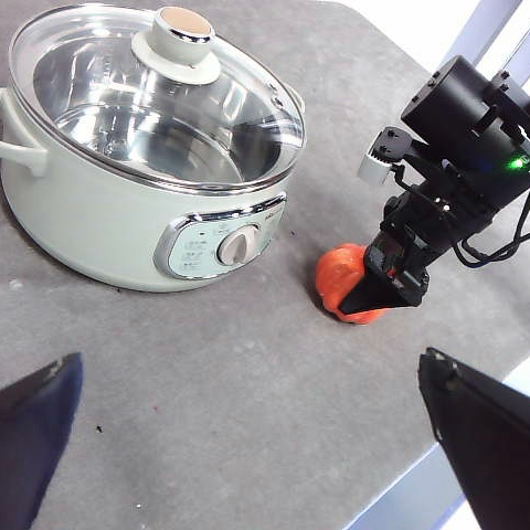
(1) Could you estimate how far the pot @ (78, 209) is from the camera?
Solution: 14.3 inches.
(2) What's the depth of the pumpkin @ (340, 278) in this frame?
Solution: 18.9 inches.
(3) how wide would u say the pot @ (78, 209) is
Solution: 9.6 inches.
